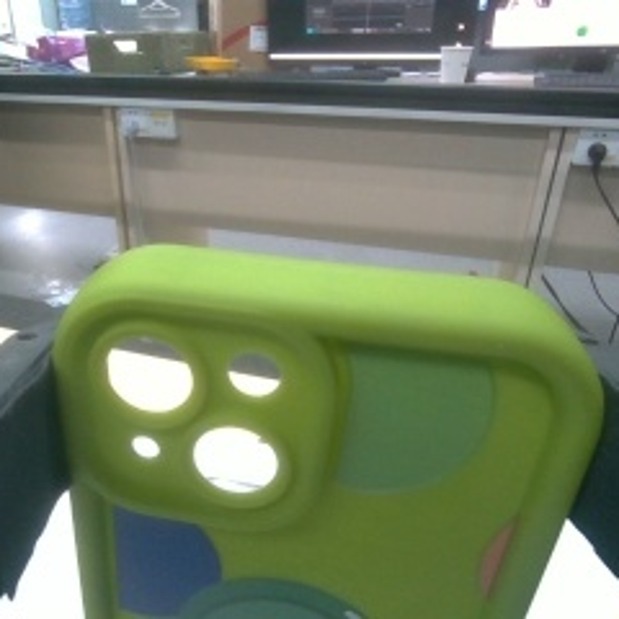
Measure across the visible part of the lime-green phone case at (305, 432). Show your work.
Real size ~ 7.7 cm
Opposite edges: (65, 432), (597, 432)
Size in the image = 597 - 65 = 532 px
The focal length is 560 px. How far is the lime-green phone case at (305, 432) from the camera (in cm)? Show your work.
Depth = focal length * real size / size in the image = 560 * 7.7 / 532 = 8.1 cm
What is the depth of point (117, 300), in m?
0.078
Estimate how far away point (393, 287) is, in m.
0.080
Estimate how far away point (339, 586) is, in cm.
9.0
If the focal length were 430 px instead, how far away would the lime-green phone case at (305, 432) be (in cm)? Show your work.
Depth = focal length * real size / size in the image = 430 * 7.7 / 532 = 6.2 cm
